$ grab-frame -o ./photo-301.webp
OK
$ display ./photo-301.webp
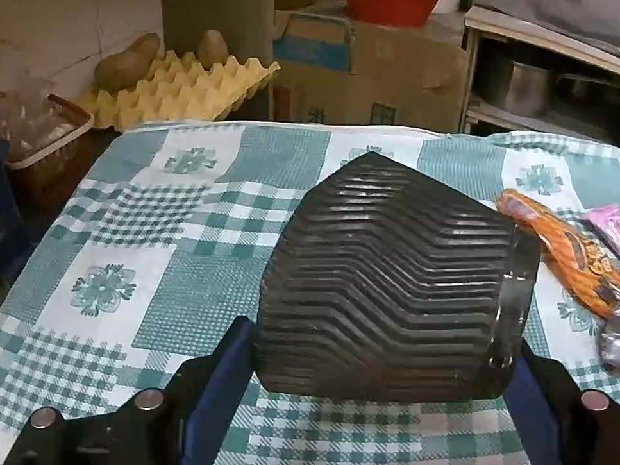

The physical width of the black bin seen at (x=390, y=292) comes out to 7.2 cm.
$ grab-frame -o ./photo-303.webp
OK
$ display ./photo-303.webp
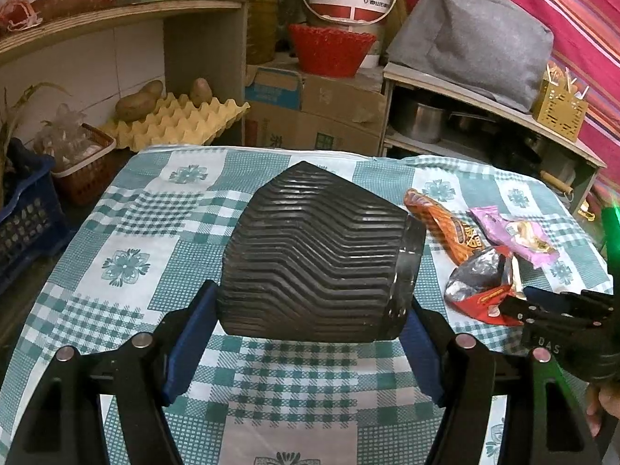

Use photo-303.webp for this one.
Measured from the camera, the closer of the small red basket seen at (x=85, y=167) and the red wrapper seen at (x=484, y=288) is the red wrapper.
